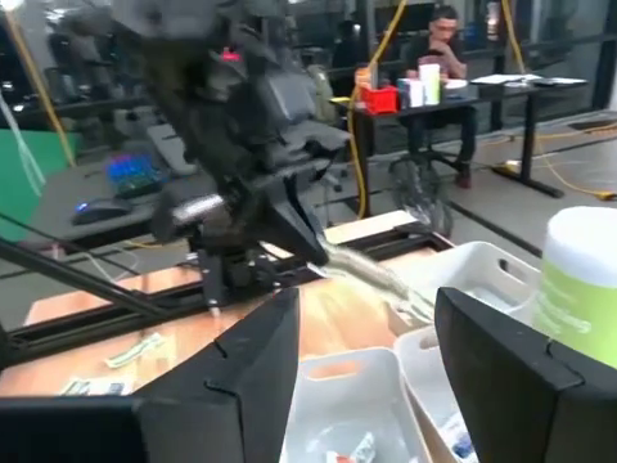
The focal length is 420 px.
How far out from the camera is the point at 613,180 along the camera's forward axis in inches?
115.58

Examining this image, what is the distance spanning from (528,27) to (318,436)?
4602mm

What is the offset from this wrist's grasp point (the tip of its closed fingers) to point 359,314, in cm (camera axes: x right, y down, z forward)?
(6.2, 11.0, 53.1)

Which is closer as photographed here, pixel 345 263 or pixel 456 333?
pixel 456 333

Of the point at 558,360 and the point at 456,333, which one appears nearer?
the point at 558,360

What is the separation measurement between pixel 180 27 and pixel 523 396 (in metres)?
0.28

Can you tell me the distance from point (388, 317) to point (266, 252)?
0.27 meters

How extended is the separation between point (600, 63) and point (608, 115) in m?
0.56

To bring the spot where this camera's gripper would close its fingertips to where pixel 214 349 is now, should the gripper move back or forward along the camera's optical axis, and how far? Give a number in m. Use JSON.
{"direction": "back", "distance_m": 0.036}

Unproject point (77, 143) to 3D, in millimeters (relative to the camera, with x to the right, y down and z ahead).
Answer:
(-1812, -694, 3375)

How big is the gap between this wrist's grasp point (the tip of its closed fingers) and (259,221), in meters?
0.23

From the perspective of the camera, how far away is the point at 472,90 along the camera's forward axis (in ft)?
8.37

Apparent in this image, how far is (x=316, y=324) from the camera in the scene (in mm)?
629

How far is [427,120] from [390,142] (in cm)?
66.8

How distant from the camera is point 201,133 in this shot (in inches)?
12.62

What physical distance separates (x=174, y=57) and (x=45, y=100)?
3.58 m

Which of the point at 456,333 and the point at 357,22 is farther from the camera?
the point at 357,22

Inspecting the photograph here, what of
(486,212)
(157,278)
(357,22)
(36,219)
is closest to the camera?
(157,278)

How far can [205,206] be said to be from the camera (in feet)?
0.94

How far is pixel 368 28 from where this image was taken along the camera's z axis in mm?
3303

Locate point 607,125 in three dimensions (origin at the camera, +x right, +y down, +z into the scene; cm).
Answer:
(307.4, -109.0, 404.9)

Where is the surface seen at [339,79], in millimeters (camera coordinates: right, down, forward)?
(261, -1232, 3348)

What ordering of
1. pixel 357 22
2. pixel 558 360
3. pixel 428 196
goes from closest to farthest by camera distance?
pixel 558 360
pixel 428 196
pixel 357 22

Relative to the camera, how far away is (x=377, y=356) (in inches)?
17.85

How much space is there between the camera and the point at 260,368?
69 mm

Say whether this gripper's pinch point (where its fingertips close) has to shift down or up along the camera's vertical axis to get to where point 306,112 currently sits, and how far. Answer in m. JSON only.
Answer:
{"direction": "up", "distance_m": 0.104}

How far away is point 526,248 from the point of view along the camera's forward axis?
228.6 cm
